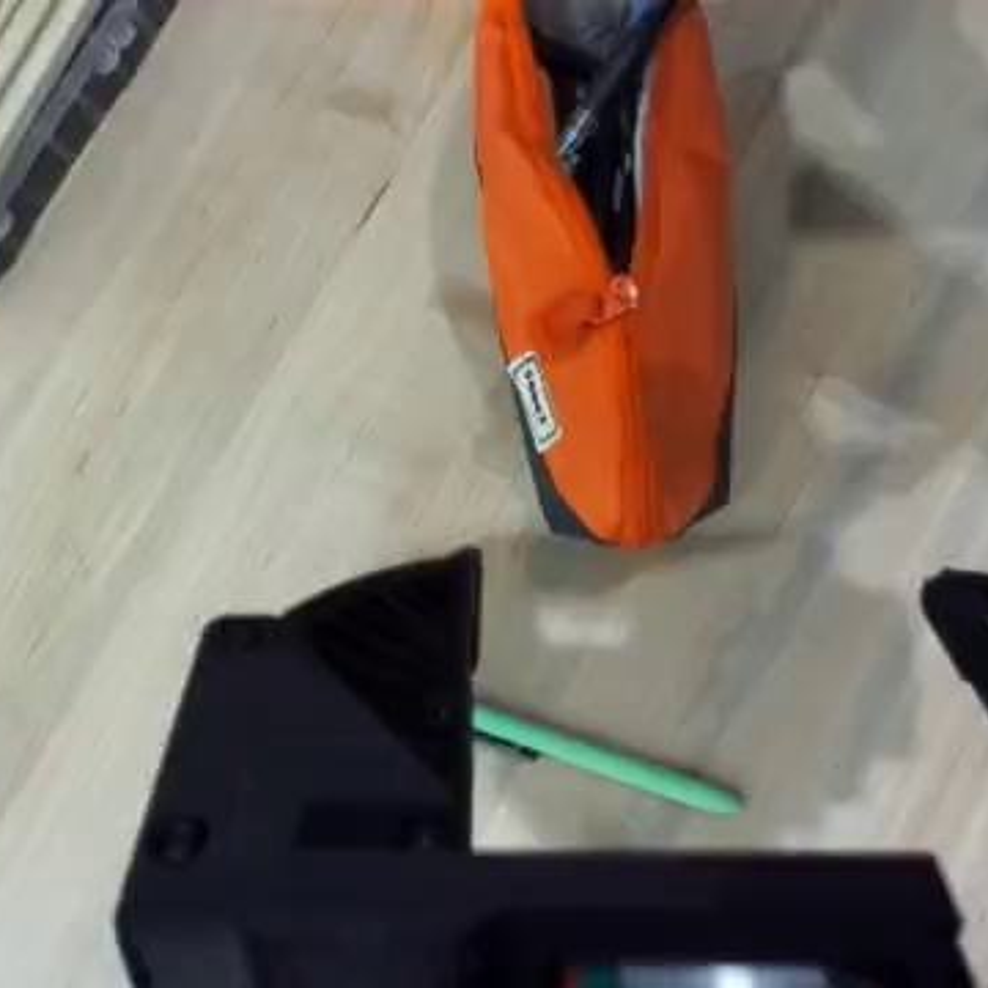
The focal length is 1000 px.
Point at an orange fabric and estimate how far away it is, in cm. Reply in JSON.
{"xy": [627, 338], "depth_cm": 34.6}
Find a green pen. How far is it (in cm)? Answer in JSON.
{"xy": [498, 725], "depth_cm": 41.4}
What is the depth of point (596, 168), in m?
0.374
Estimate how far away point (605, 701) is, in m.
0.418
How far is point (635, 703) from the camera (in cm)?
41.7
